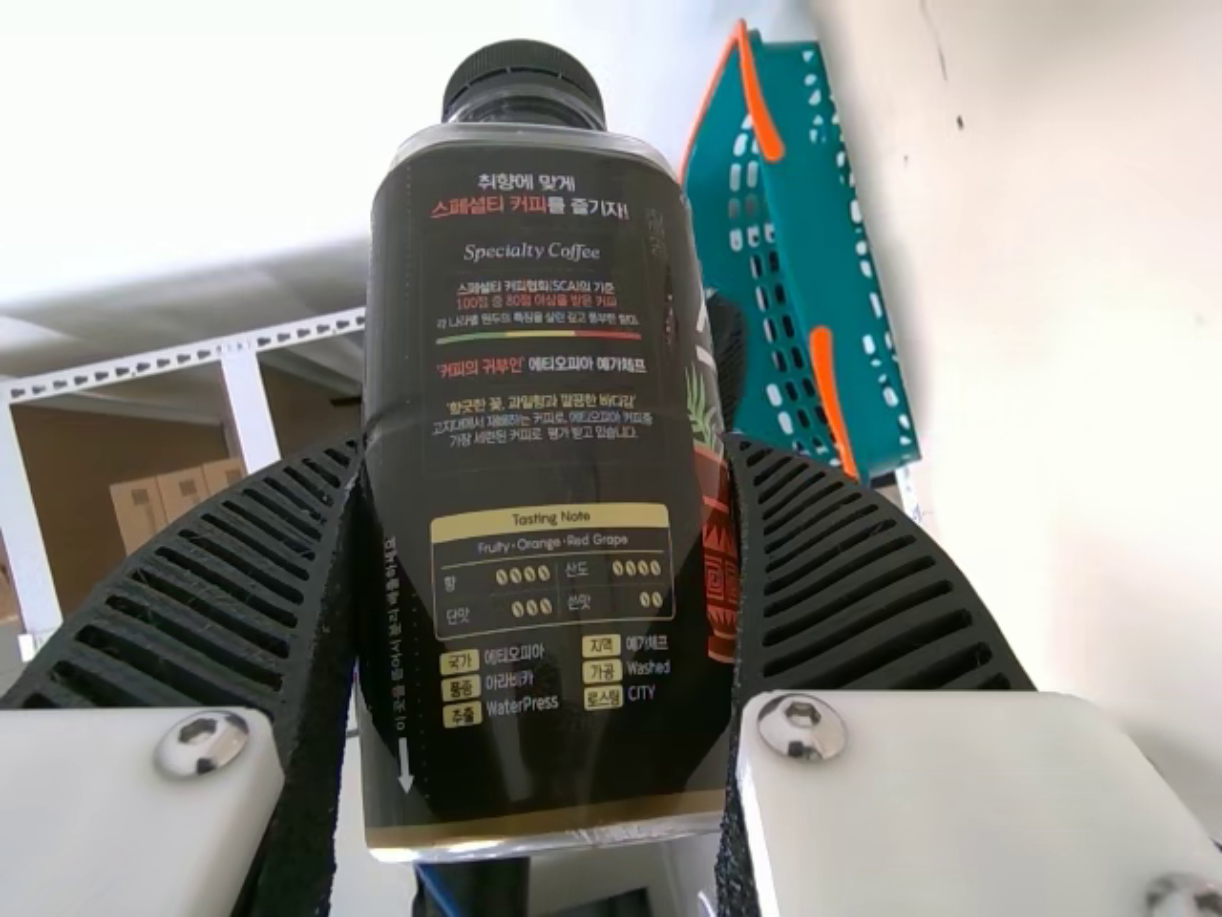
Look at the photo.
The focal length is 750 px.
To fit around the bottle near x=547, y=478, the fingers should spread 0.049 metres.
Of the bottle near x=547, y=478 and the teal basket near x=823, y=285, the more distant from the viewpoint is the teal basket.
